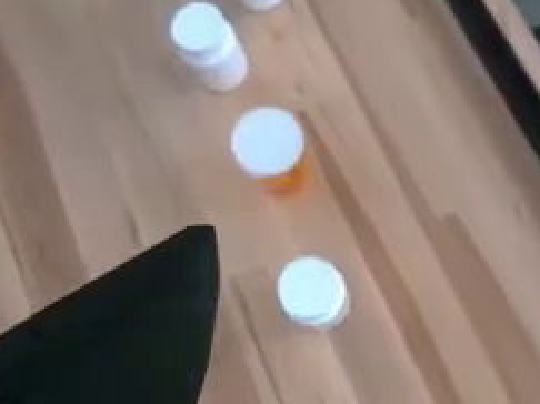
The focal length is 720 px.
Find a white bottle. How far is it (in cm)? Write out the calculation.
Pixel: (203, 36)
Edges: (182, 61), (233, 35)
Apparent size = sqrt((233 - 182)**2 + (61 - 35)**2) = 57 px
Physical size ~ 3.8 cm
Depth = focal length * physical size / apparent size = 720 * 3.8 / 57 = 48.0 cm
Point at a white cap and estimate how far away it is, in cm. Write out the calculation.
Pixel: (312, 294)
Edges: (313, 256), (313, 325)
Apparent size = 325 - 256 = 69 px
Physical size ~ 3.9 cm
Depth = focal length * physical size / apparent size = 720 * 3.9 / 69 = 40.7 cm
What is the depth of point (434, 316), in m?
0.478
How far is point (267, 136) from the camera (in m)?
0.456
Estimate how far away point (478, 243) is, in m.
0.492
